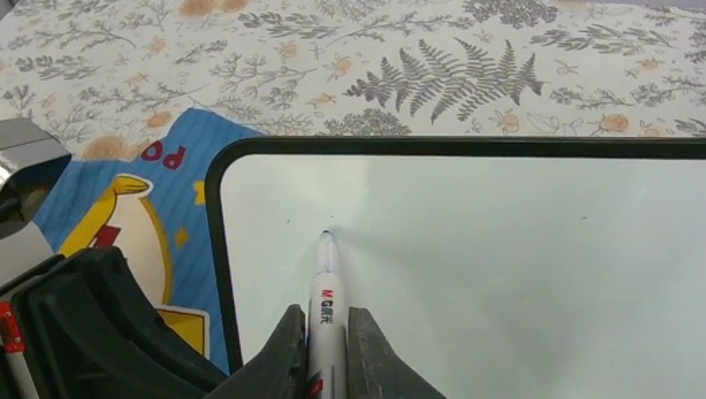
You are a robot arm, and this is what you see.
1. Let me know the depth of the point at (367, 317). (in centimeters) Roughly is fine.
Around 13cm.
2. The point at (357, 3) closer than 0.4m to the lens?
No
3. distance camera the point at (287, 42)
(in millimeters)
Estimated at 548mm.
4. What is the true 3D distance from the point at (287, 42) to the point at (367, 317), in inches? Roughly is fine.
About 18in, straight-line.
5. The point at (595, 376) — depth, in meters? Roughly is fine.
The depth is 0.19m.
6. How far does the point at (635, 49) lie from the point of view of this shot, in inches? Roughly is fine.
I'd estimate 19in.
